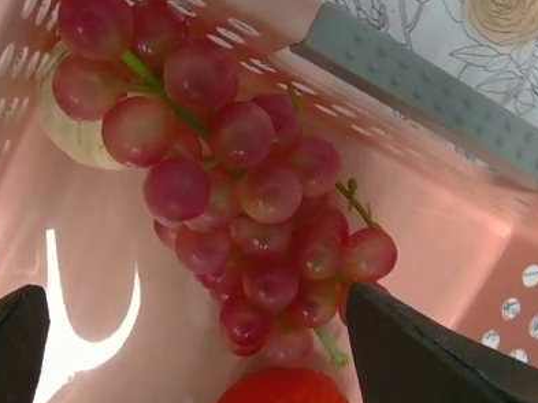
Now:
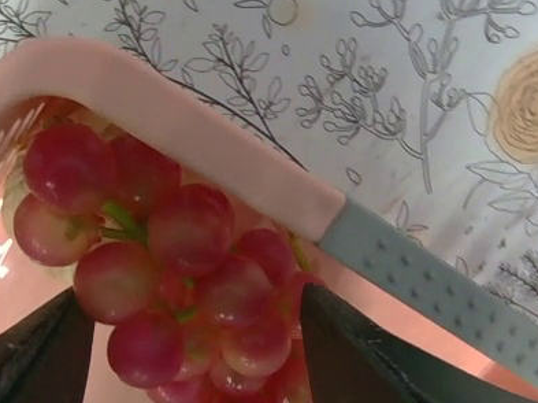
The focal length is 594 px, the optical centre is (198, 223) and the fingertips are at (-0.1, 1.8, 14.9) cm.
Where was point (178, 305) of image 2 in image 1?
[198, 156]
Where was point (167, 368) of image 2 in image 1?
[196, 203]
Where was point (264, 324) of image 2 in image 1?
[277, 168]
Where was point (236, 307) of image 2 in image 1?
[246, 143]
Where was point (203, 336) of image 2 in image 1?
[224, 190]
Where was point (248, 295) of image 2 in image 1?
[255, 130]
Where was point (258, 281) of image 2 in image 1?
[263, 121]
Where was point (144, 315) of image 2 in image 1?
[168, 158]
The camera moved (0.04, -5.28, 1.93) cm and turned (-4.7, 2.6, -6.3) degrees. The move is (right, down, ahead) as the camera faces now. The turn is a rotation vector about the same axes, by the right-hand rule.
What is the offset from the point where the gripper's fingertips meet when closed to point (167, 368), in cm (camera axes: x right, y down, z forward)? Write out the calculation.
Match in image 1: (196, 203)
Lens distortion: small
Corrected for the turn = (196, 203) rotated by (4.7, -2.6, 6.3) degrees = (174, 152)
Parallax in y = 152 - 368 = -216 px
Pixels from centre = 152 - 223 = -71 px
Depth = (focal length * move down - pixels from centre * move ahead) / parallax = (594 * (-5.28) - (-71) * 1.93) / (-216) = (-3136.32 - (-137.03)) / (-216) = -2999.29 / (-216) = 13.9 cm
Right of the camera = (x - centre x) * depth / focal length = (167 - 198) * 13.9 / 594 = -0.7 cm
Down from the camera = (y - centre y) * depth / focal length = (368 - 223) * 13.9 / 594 = 3.4 cm
Offset = (right, down, depth) - fingertips = (-0.7, 3.4, 13.9) - (-0.1, 1.8, 14.9) = (-0.6, 1.6, -1.0) cm
Would closing now pinch that exact spot? yes
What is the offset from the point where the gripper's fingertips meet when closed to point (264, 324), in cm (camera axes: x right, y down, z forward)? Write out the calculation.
Match in image 1: (277, 168)
Lens distortion: small
Corrected for the turn = (277, 168) rotated by (4.7, -2.6, 6.3) degrees = (259, 126)
Parallax in y = 126 - 324 = -198 px
Pixels from centre = 126 - 223 = -97 px
Depth = (focal length * move down - pixels from centre * move ahead) / parallax = (594 * (-5.28) - (-97) * 1.93) / (-198) = (-3136.32 - (-187.21)) / (-198) = -2949.11 / (-198) = 14.9 cm
Right of the camera = (x - centre x) * depth / focal length = (264 - 198) * 14.9 / 594 = 1.7 cm
Down from the camera = (y - centre y) * depth / focal length = (324 - 223) * 14.9 / 594 = 2.5 cm
Offset = (right, down, depth) - fingertips = (1.7, 2.5, 14.9) - (-0.1, 1.8, 14.9) = (1.8, 0.7, 0.0) cm
Would closing now pinch that exact spot? yes
